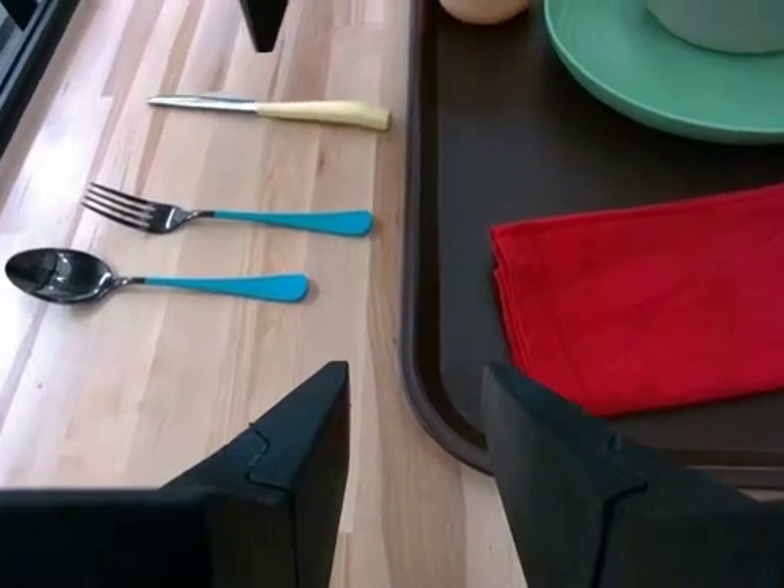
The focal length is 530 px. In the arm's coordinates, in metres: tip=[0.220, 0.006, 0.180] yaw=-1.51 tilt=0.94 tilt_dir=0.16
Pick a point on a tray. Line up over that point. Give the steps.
Tray: at (526, 152)
Where the gripper would land: (448, 537)
Gap right in the image ≈ 0.072 m
Gap up in the image ≈ 0.241 m
Image right, in the arm's axes = (cos(yaw), sin(yaw)) = (cos(-1.51), sin(-1.51)) = (0.061, -0.998)
Image up, in the arm's axes = (-sin(yaw), cos(yaw)) = (0.998, 0.061)
Move = gap right × image right + gap up × image up = 0.072 × (0.061, -0.998) + 0.241 × (0.998, 0.061) = (0.245, -0.057) m
Target = tip + move = (0.220, 0.006) + (0.245, -0.057) = (0.465, -0.051) m
Length of the move = √(0.245² + (-0.057)²) = 0.252 m
Already lined up (within 0.02 m)? 0.252 ≥ 0.02, so no
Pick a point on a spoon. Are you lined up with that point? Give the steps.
Spoon: at (66, 276)
Where the gripper would land: (448, 537)
Gap right in the image ≈ -0.237 m
Gap up in the image ≈ 0.158 m
Image right, in the arm's axes = (cos(yaw), sin(yaw)) = (cos(-1.51), sin(-1.51)) = (0.061, -0.998)
Image up, in the arm's axes = (-sin(yaw), cos(yaw)) = (0.998, 0.061)
Move = gap right × image right + gap up × image up = -0.237 × (0.061, -0.998) + 0.158 × (0.998, 0.061) = (0.143, 0.246) m
Target = tip + move = (0.220, 0.006) + (0.143, 0.246) = (0.363, 0.252) m
Length of the move = √(0.143² + 0.246²) = 0.285 m
Lined up (within 0.02 m)? 0.285 ≥ 0.02, so no
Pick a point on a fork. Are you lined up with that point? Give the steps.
Fork: at (152, 218)
Where the gripper would land: (448, 537)
Gap right in the image ≈ -0.195 m
Gap up in the image ≈ 0.211 m
Image right, in the arm's axes = (cos(yaw), sin(yaw)) = (cos(-1.51), sin(-1.51)) = (0.061, -0.998)
Image up, in the arm's axes = (-sin(yaw), cos(yaw)) = (0.998, 0.061)
Move = gap right × image right + gap up × image up = -0.195 × (0.061, -0.998) + 0.211 × (0.998, 0.061) = (0.199, 0.207) m
Target = tip + move = (0.220, 0.006) + (0.199, 0.207) = (0.419, 0.213) m
Length of the move = √(0.199² + 0.207²) = 0.287 m
Lined up (within 0.02 m)? 0.287 ≥ 0.02, so no
